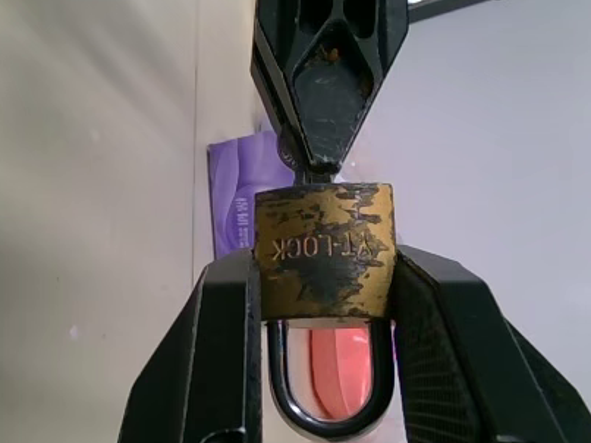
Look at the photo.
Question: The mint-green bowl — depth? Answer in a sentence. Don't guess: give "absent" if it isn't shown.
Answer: absent

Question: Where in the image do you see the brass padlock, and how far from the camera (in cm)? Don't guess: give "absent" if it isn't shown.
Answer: (326, 253), 9.6 cm

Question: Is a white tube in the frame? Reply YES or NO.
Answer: NO.

